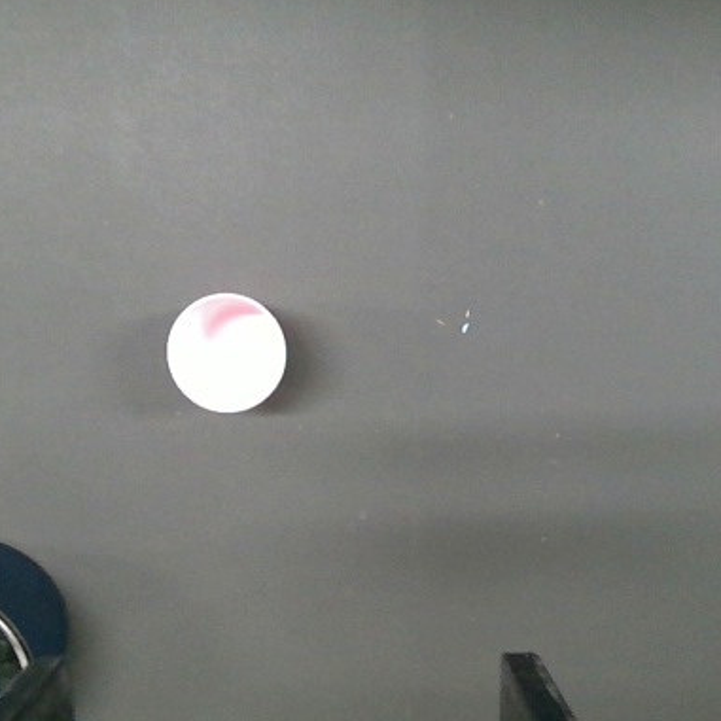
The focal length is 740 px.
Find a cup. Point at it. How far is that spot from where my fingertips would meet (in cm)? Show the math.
Where the fingertips would meet: at (289, 703), depth ≈ 16.4 cm
Cup: at (224, 352), depth ≈ 51.6 cm
Forward = object depth - fingertip depth = 51.6 - 16.4 = 35.2 cm
Right of the fingertips ≈ -6.8 cm
Down from the fingertips ≈ -11.4 cm
Straight-line distance = √(forward² + right² + down²) = √(35.2² + (-6.8)² + (-11.4)²) = 37.6 cm
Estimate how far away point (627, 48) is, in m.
0.505
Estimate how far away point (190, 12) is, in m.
0.496
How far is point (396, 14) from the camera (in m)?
0.498
